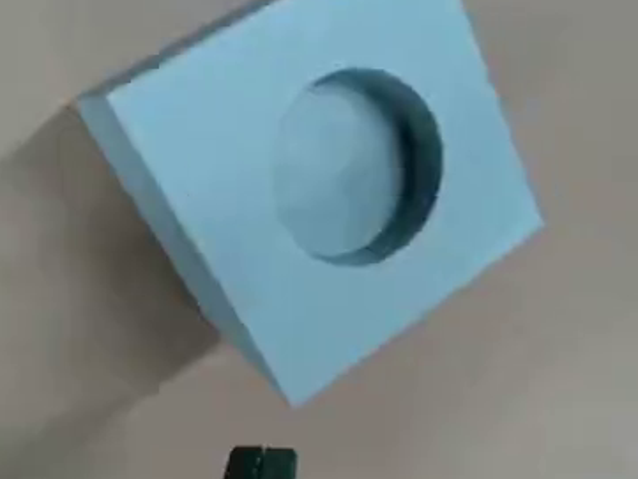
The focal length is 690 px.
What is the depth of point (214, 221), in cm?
16.2
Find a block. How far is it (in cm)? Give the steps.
Position in the image: (319, 159)
Edges: (250, 7), (418, 316)
Span in the image = √((418 - 250)² + (316 - 7)²) = 352 px
Actual span ≈ 9.1 cm
Depth = focal length × actual span / span in the image = 690 × 9.1 / 352 = 17.8 cm
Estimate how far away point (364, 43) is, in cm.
16.8
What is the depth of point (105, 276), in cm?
23.5
